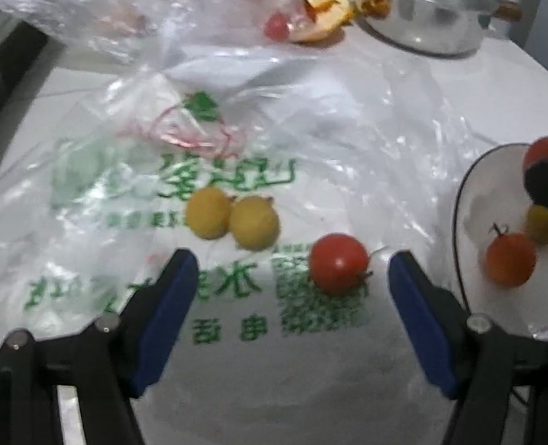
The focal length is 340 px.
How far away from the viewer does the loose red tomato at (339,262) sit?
approx. 144 millimeters
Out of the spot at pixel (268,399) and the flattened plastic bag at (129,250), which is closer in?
the spot at pixel (268,399)
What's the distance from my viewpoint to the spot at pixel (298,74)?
approx. 190 millimeters
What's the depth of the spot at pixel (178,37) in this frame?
approx. 164 millimeters
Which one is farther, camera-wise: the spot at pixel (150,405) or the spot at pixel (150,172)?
the spot at pixel (150,172)
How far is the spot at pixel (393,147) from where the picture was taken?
approx. 192 millimeters
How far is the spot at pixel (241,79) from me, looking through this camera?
approx. 180 millimeters
